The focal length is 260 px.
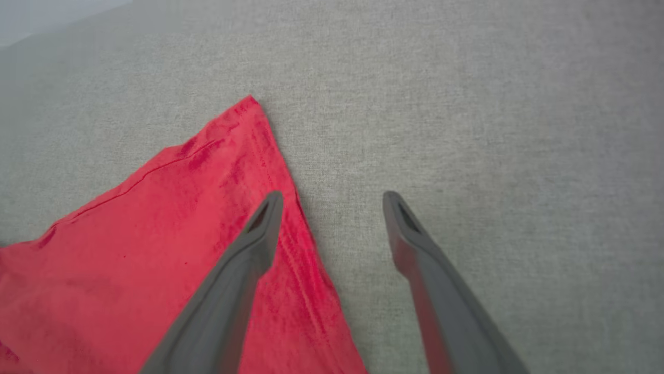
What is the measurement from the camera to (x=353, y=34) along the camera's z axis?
0.20 meters

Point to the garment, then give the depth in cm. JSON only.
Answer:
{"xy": [244, 119], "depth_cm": 18.4}

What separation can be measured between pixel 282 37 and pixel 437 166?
166 mm

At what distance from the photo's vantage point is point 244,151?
0.18m

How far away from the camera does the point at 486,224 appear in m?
0.14

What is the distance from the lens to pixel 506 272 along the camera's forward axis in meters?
0.13

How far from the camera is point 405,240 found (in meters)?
0.08

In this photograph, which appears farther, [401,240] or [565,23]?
[565,23]

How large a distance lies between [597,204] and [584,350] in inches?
2.93

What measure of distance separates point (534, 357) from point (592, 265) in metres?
0.06

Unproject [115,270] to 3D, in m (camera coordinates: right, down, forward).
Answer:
(-0.151, 0.062, 0.173)

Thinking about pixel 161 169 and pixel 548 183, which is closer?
pixel 548 183

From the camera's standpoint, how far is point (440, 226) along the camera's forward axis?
0.466ft

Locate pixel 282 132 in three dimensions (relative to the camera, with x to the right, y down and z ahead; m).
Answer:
(-0.034, -0.036, 0.180)

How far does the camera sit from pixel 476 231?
0.14m

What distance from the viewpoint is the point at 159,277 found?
0.17 m

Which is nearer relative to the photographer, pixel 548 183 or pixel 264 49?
pixel 548 183

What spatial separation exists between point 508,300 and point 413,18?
0.654 ft
